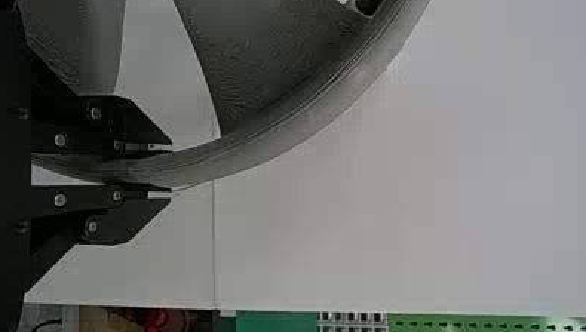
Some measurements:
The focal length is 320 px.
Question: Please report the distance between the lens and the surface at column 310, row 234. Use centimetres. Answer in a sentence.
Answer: The surface at column 310, row 234 sits 36.6 centimetres from the camera.

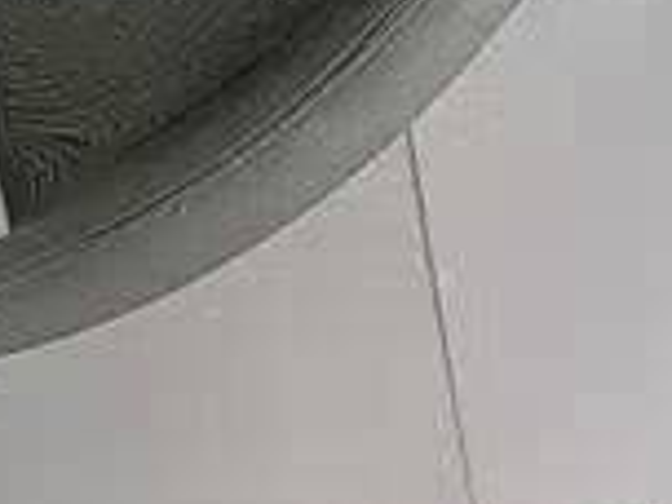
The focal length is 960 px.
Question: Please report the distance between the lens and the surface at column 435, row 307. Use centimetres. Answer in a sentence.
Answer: The surface at column 435, row 307 sits 40.7 centimetres from the camera.

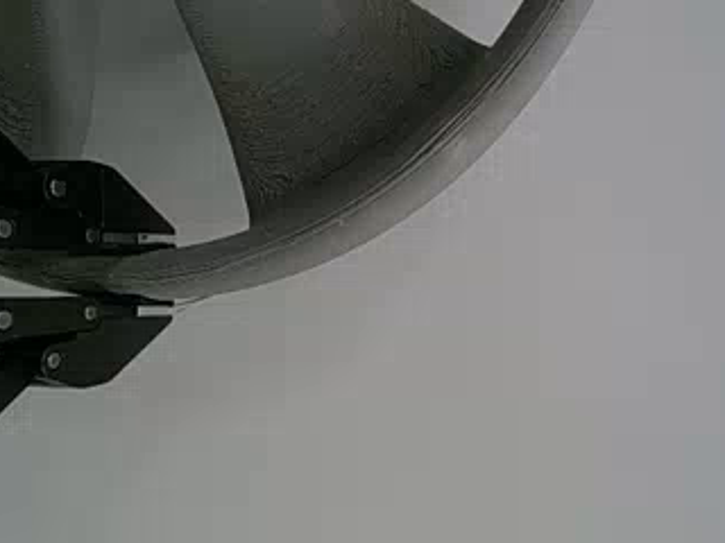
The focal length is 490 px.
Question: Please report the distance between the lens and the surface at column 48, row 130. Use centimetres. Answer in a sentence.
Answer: The surface at column 48, row 130 sits 16.1 centimetres from the camera.

